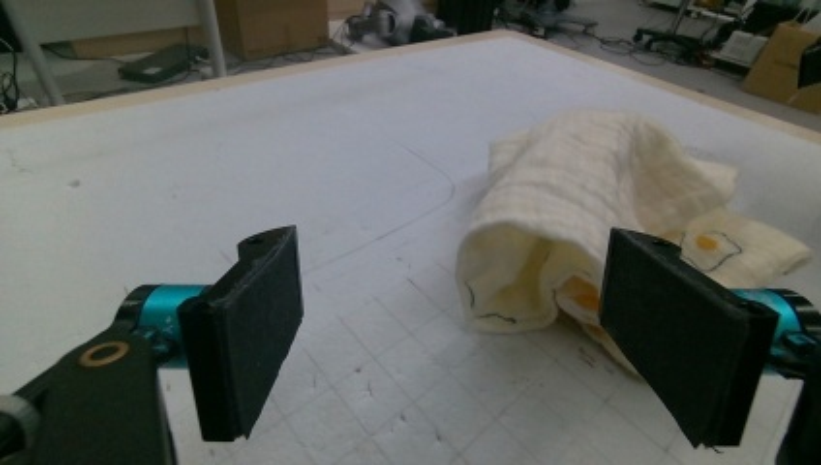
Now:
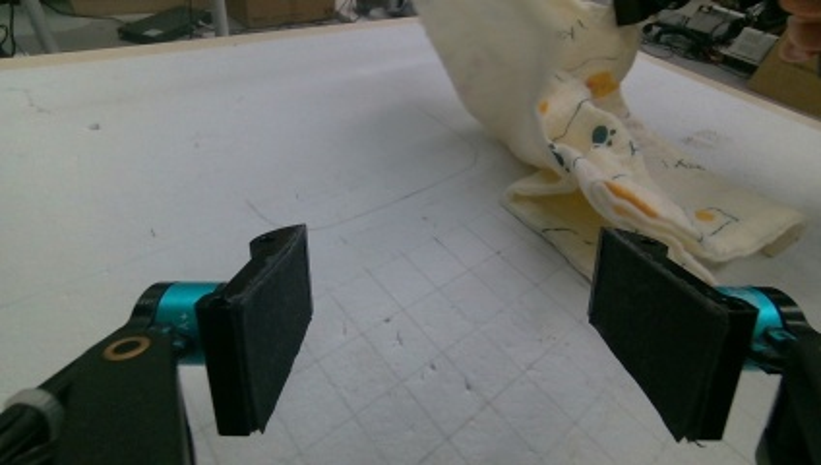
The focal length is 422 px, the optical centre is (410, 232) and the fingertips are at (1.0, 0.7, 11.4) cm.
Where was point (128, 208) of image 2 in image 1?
[103, 266]
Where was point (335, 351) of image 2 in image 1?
[304, 407]
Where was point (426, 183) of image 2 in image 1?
[402, 221]
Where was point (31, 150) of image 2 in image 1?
[11, 211]
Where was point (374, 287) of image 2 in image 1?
[346, 336]
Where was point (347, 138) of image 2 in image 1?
[323, 179]
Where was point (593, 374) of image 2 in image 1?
[568, 417]
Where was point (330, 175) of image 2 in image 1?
[305, 219]
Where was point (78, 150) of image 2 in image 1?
[57, 208]
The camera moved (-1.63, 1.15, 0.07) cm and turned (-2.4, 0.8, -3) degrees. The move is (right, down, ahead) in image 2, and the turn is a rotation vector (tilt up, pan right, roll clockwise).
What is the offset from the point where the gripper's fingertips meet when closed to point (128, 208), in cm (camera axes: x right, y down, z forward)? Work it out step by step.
In image 1: (103, 266)
Lens distortion: small
Corrected for the turn = (103, 266) rotated by (2.4, -0.8, 3) degrees = (94, 232)
Disparity in x = 94 − 128 = -34 px
Pixels from centre = 94 − 410 = -316 px
Depth = (focal length × move right − pixels from centre × move ahead) ÷ disparity = (422 × (-1.63) − (-316) × 0.07) ÷ (-34) = (-687.86 − (-22.12)) ÷ (-34) = -665.74 ÷ (-34) = 19.6 cm
Right of the camera = (x − centre x) × depth ÷ focal length = (128 − 410) × 19.6 ÷ 422 = -13.1 cm
Down from the camera = (y − centre y) × depth ÷ focal length = (208 − 232) × 19.6 ÷ 422 = -1.1 cm
Offset = (right, down, depth) − fingertips = (-13.1, -1.1, 19.6) − (1.0, 0.7, 11.4) = (-14.1, -1.8, 8.2) cm
Between the fingers? no
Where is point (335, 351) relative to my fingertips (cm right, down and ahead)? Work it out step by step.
In image 1: (304, 407)
Lens distortion: small
Corrected for the turn = (304, 407) rotated by (2.4, -0.8, 3) degrees = (291, 381)
Disparity in x = 291 − 335 = -44 px
Pixels from centre = 291 − 410 = -119 px
Depth = (focal length × move right − pixels from centre × move ahead) ÷ disparity = (422 × (-1.63) − (-119) × 0.07) ÷ (-44) = (-687.86 − (-8.33)) ÷ (-44) = -679.53 ÷ (-44) = 15.4 cm
Right of the camera = (x − centre x) × depth ÷ focal length = (335 − 410) × 15.4 ÷ 422 = -2.7 cm
Down from the camera = (y − centre y) × depth ÷ focal length = (351 − 232) × 15.4 ÷ 422 = 4.3 cm
Offset = (right, down, depth) − fingertips = (-2.7, 4.3, 15.4) − (1.0, 0.7, 11.4) = (-3.7, 3.6, 4.0) cm
Between the fingers? no
